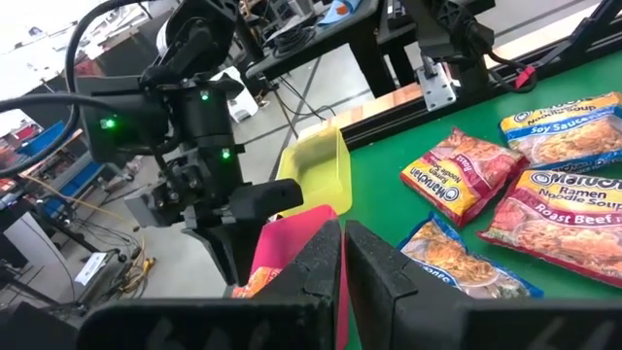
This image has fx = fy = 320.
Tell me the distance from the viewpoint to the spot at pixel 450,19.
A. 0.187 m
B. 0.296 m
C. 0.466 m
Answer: C
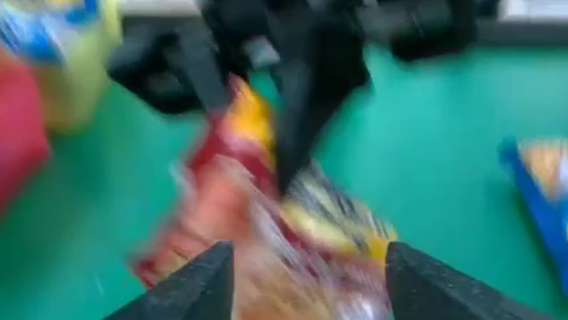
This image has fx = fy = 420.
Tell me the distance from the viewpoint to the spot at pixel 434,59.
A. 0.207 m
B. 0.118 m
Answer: A
